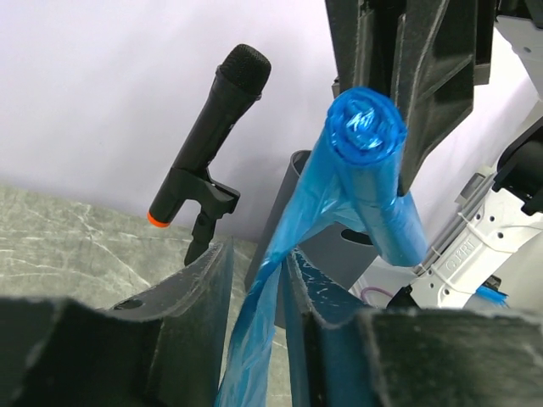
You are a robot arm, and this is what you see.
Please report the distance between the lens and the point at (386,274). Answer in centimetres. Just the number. 78.5
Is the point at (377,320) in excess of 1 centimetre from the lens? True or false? True.
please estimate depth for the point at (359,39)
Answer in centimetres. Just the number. 13.1
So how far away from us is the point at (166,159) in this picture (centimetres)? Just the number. 61.8
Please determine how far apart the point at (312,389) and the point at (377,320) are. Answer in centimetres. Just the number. 3.5
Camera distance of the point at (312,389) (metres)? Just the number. 0.060
